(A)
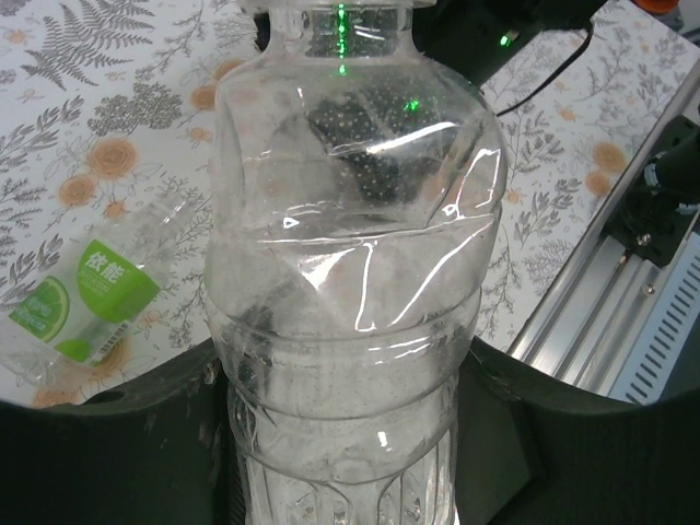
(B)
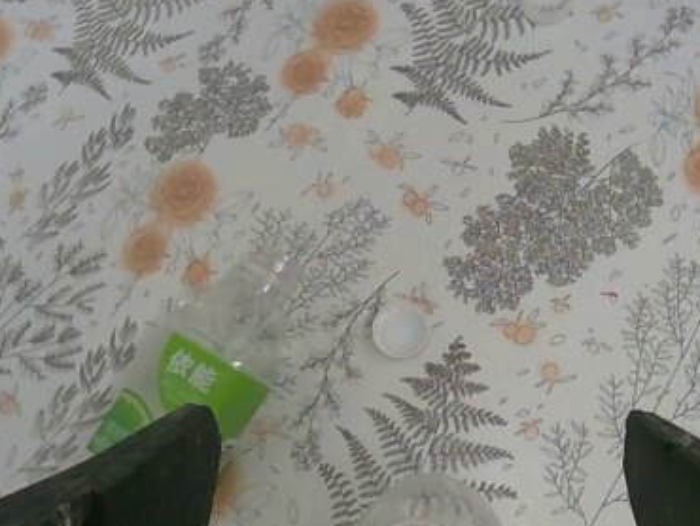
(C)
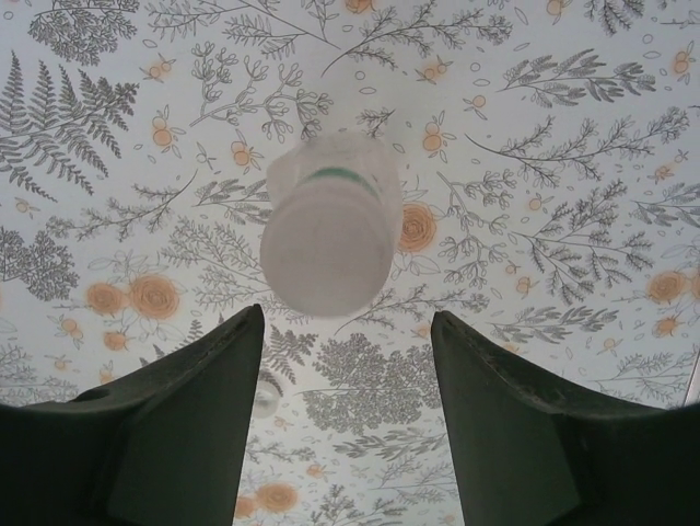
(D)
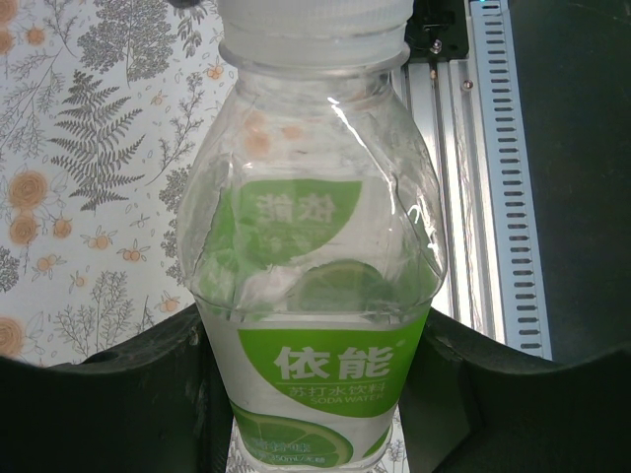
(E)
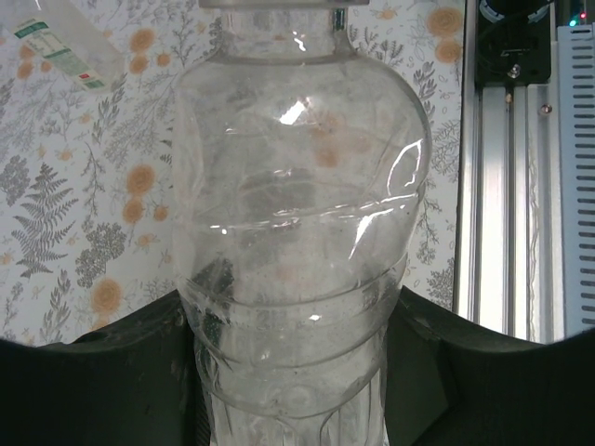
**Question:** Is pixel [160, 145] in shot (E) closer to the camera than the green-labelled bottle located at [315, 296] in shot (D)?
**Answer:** No.

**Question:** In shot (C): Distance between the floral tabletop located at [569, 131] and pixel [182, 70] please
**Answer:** 28 cm.

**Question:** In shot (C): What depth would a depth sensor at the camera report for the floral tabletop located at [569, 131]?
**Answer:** 31 cm.

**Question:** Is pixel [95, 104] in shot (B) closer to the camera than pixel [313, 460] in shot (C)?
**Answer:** No.

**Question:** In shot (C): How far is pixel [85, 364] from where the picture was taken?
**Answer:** 37 cm.

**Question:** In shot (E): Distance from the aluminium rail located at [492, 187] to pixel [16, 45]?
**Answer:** 72 cm.

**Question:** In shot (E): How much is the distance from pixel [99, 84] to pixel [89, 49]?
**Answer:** 5 cm.

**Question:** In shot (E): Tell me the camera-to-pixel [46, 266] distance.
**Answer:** 46 cm.

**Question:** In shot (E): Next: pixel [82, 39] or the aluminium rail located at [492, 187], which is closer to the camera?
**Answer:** The aluminium rail located at [492, 187].

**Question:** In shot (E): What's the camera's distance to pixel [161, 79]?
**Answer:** 49 cm.

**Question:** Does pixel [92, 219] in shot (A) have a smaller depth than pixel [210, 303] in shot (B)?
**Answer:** Yes.

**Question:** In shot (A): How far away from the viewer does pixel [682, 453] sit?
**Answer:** 4 cm.

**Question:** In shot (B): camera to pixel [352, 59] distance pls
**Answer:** 48 cm.

